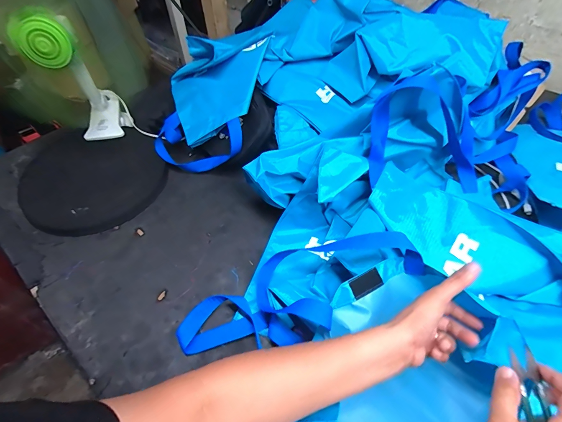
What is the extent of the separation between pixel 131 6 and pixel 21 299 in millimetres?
1018

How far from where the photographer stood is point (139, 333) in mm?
448

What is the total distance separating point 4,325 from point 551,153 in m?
1.585

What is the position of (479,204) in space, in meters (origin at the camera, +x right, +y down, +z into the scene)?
(0.316, -0.010, 0.479)

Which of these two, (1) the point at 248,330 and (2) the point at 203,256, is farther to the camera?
(2) the point at 203,256

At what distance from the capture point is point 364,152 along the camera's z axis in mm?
506

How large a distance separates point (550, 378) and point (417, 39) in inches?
21.54

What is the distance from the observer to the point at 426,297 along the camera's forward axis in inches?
12.85

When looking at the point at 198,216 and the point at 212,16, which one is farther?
the point at 212,16

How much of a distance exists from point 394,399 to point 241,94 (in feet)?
1.887

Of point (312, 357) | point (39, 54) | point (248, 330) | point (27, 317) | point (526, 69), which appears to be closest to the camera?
point (312, 357)

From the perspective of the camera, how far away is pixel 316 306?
0.371m

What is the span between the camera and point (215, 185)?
24.80 inches

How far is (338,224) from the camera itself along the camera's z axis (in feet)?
1.843

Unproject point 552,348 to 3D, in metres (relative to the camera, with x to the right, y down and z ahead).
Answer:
(0.365, 0.185, 0.405)

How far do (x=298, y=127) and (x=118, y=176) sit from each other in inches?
15.53

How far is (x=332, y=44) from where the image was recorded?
62.2 cm

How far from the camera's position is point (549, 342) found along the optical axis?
1.345ft

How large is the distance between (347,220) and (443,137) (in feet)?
0.693

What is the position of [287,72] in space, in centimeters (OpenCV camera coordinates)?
(1.4, -29.8, 64.8)

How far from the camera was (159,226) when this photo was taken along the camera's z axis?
1.915ft

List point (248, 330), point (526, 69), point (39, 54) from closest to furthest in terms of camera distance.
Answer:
point (248, 330) < point (39, 54) < point (526, 69)

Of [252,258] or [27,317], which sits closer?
[252,258]
